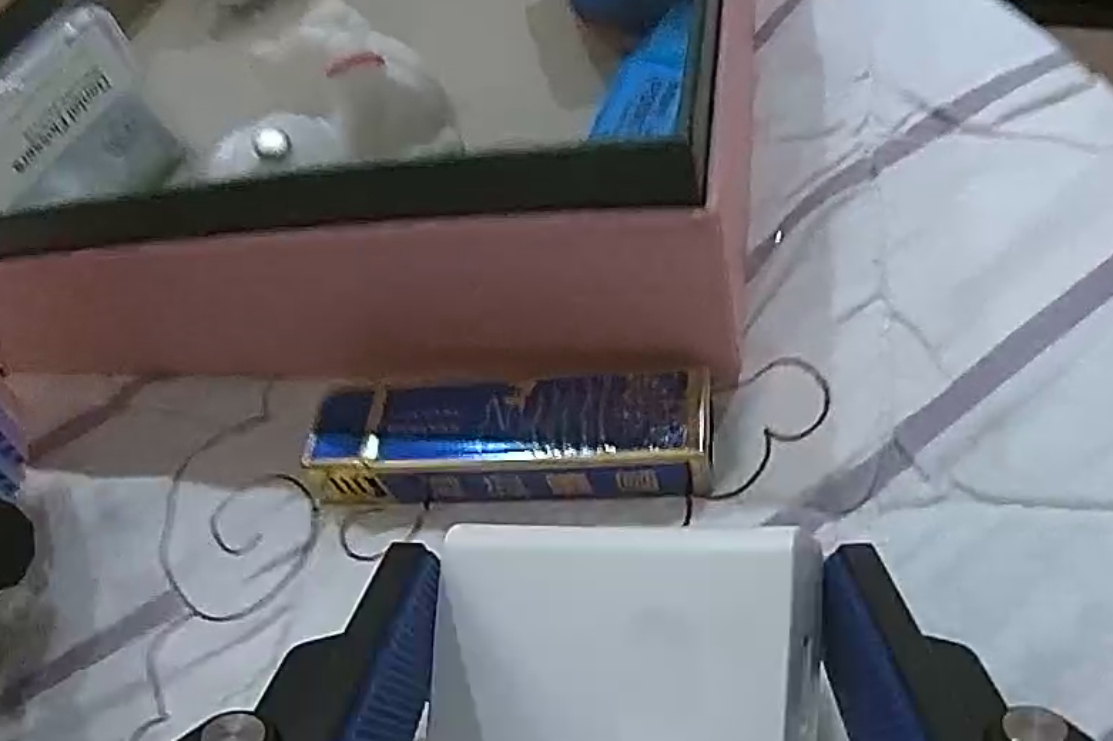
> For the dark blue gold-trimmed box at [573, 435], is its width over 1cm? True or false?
true
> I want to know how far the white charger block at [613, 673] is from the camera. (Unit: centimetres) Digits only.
9.7
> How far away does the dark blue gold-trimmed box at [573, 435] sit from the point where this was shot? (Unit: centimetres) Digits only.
15.8
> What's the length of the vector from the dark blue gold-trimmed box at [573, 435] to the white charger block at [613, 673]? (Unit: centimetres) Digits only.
6.6
